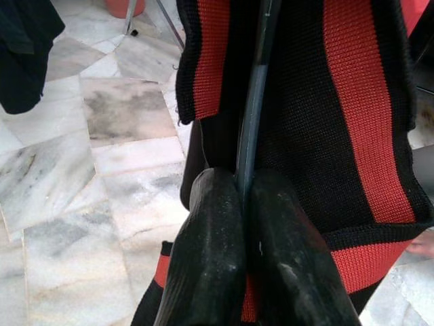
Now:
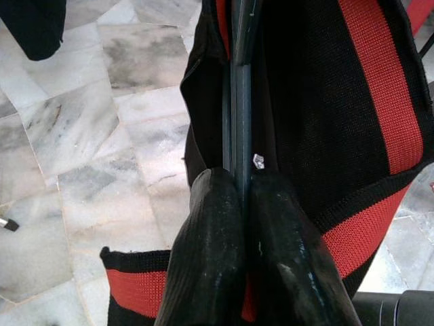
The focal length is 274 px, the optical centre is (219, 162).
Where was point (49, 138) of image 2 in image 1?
[19, 189]
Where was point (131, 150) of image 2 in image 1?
[106, 202]
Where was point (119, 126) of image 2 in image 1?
[95, 177]
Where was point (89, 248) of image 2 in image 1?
[51, 312]
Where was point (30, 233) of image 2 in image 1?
out of view
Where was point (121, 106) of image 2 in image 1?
[99, 157]
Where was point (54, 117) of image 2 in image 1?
[27, 166]
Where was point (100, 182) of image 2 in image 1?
[70, 236]
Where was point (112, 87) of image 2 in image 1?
[91, 138]
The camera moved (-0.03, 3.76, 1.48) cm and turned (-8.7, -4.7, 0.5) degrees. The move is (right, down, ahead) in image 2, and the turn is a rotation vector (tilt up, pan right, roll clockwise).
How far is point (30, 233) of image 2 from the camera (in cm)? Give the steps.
Match in image 1: out of view, so can't triangulate
Depth by eye ≈ 84.2 cm
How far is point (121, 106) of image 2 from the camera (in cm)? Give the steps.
Match in image 1: (99, 157)
Lens distortion: small
Without the rotation = (99, 157) rotated by (8.7, 4.7, -0.5) degrees = (123, 117)
Parallax in y = 117 - 106 = 11 px
Pixels from centre = 117 - 162 = -45 px
Depth = (focal length × move down - pixels from centre × move ahead) / parallax = (274 × 3.76 - (-45) × 1.48) / 11 = (1030.24 - (-66.6)) / 11 = 1096.84 / 11 = 99.7 cm
